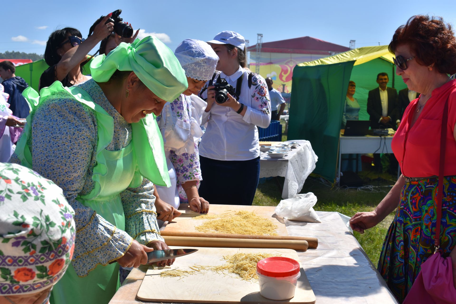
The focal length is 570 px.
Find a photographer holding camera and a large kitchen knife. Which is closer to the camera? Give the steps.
Photographer holding camera: at (232, 125), depth ~ 334.3 cm
Large kitchen knife: at (168, 254), depth ~ 194.2 cm
Comparison: 194.2 < 334.3
Closer to the camera: large kitchen knife
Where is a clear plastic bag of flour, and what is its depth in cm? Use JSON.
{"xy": [298, 208], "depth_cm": 245.2}
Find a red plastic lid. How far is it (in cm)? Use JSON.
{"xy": [277, 267], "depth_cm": 181.5}
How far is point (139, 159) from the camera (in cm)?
200.2
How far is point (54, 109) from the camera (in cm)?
175.6
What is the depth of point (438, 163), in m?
2.070
